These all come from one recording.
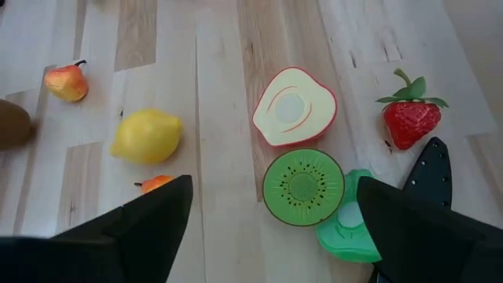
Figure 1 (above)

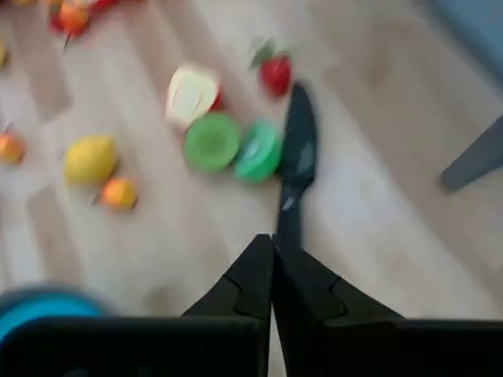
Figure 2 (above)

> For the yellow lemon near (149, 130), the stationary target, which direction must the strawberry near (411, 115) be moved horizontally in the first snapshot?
left
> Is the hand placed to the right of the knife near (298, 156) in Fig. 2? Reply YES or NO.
NO
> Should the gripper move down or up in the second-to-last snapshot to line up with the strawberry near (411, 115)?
up
